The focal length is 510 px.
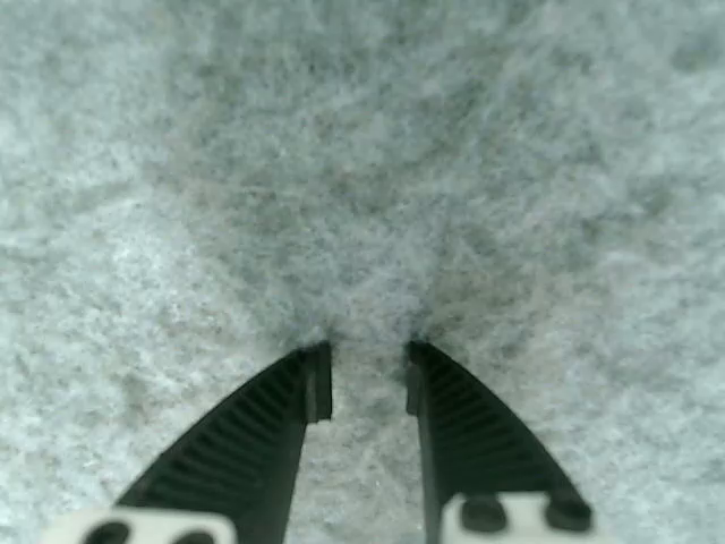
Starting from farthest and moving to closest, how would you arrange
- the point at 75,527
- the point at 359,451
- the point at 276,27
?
the point at 359,451 > the point at 276,27 > the point at 75,527

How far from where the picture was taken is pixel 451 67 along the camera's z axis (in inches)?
4.18

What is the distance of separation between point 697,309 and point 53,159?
158mm

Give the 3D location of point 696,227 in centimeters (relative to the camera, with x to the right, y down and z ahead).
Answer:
(7.9, -0.9, 12.0)

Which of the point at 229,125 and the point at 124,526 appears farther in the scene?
the point at 229,125

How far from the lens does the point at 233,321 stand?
137 mm

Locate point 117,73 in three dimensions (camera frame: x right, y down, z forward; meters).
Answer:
(-0.049, -0.040, 0.107)

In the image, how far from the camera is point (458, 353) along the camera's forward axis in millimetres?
140

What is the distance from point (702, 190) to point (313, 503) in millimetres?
140

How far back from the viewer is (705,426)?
143 millimetres

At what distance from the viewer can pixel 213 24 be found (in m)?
0.103

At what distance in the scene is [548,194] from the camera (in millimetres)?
119

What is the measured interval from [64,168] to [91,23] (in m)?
0.033

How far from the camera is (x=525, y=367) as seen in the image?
141mm

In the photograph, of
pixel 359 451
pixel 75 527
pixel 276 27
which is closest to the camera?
pixel 75 527

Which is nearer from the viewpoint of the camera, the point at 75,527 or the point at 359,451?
the point at 75,527

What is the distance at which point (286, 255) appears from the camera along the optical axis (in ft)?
0.421

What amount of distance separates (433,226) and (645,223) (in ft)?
0.160

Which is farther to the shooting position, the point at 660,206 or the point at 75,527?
the point at 660,206

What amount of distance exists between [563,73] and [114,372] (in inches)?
5.29

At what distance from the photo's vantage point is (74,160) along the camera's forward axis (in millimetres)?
117

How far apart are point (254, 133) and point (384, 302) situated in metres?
0.053

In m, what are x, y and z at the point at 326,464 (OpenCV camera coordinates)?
(-0.008, 0.060, 0.159)
